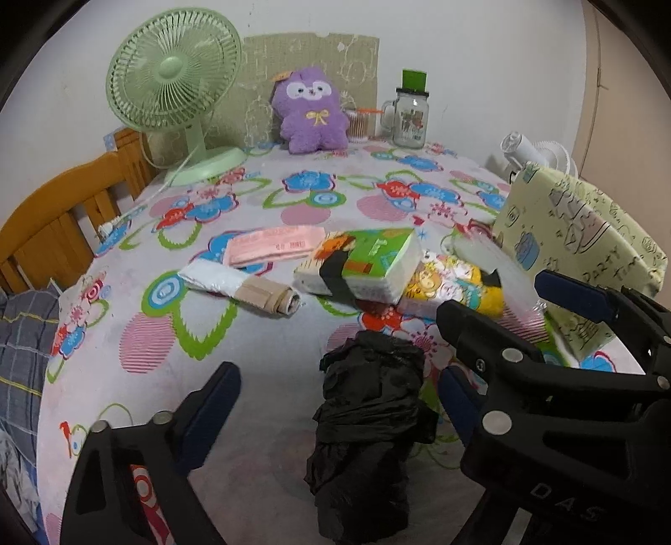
1. How much greater is the camera distance to the spot at x=506, y=167 than to the spot at x=343, y=82?
A: 0.29 m
B: 0.50 m
A
2. depth from camera for the spot at x=198, y=400
A: 0.18 m
B: 0.26 m
C: 0.12 m
D: 0.08 m
D
3. Is it the spot at x=502, y=119 or the spot at x=395, y=118 that's farther from the camera?
A: the spot at x=502, y=119
B: the spot at x=395, y=118
A
4. Say whether the spot at x=397, y=120 sits closer to the lens than the spot at x=328, y=459 does.
A: Yes
B: No
B
